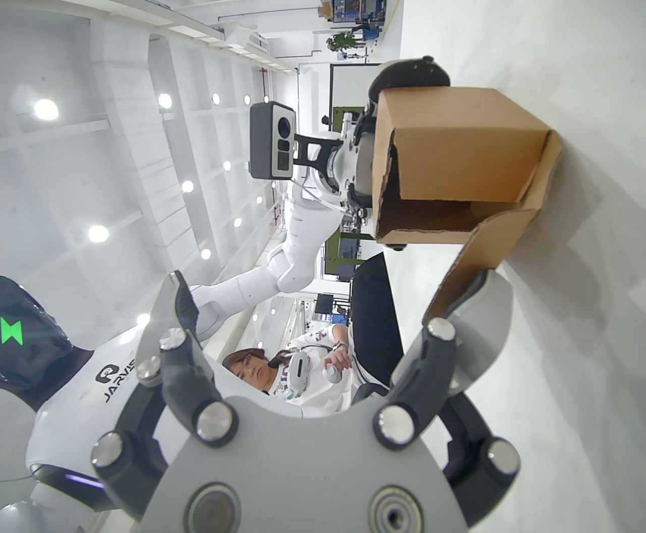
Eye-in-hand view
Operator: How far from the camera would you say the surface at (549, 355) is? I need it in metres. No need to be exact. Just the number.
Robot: 0.1
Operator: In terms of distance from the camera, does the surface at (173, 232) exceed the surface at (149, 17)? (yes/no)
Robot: Yes.
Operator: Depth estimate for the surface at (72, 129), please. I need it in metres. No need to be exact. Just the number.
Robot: 3.2
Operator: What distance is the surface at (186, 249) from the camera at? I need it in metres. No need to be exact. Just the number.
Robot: 5.1
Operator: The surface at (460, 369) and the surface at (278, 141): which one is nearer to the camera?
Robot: surface at (460, 369)
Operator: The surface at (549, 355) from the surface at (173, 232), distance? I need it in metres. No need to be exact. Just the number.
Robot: 5.7
